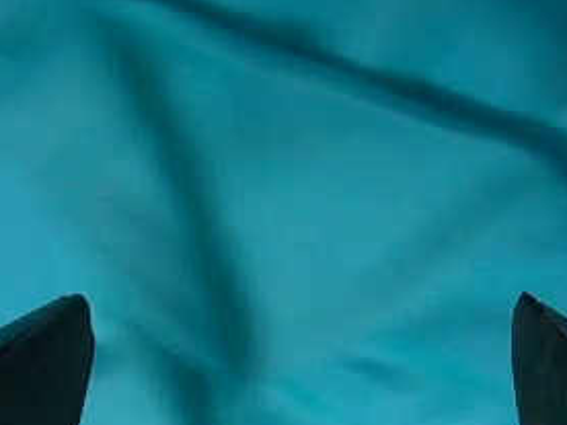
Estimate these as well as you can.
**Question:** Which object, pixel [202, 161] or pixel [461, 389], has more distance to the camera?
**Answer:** Pixel [461, 389] sits farther back.

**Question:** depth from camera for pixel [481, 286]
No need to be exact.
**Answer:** 8 inches from the camera.

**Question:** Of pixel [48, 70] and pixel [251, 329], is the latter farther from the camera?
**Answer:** Yes

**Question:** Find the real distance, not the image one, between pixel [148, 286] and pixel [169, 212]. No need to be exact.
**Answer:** 1 inch or so.

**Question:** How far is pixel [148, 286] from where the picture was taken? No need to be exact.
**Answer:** About 8 inches from the camera.

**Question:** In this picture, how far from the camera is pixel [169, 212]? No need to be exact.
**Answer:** Roughly 8 inches.

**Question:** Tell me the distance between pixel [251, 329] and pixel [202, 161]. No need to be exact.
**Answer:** Around 2 inches.

